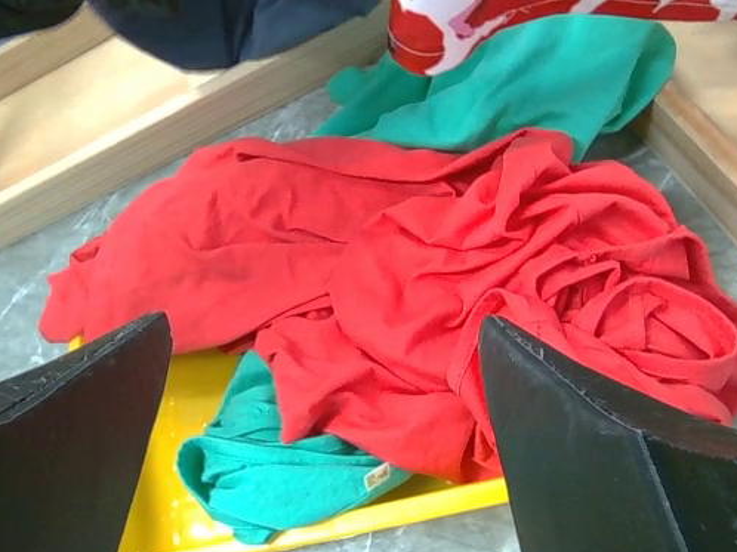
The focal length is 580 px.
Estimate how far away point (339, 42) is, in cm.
49.6
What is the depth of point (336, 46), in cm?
49.9
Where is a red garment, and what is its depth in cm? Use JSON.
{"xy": [361, 256], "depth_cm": 36.4}
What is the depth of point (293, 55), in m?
0.495
